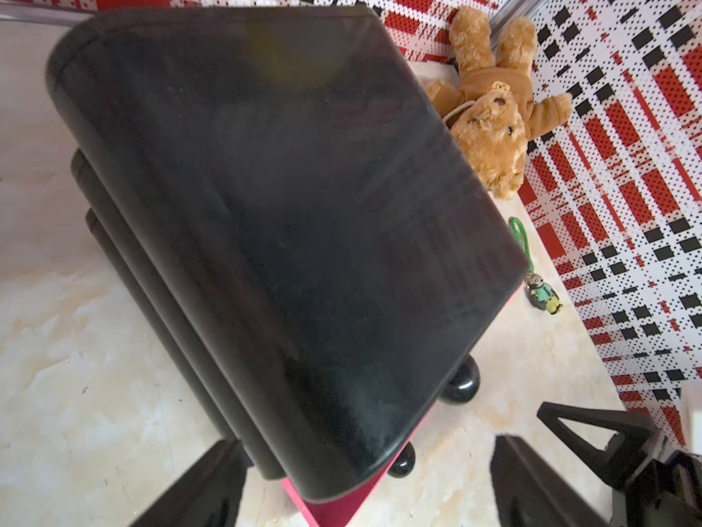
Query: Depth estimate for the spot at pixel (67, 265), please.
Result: 9.9 in
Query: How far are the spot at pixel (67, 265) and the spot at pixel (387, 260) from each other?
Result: 9.4 in
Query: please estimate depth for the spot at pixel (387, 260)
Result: 6.2 in
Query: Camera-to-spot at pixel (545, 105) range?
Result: 19.6 in
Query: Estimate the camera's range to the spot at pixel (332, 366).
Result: 5.0 in
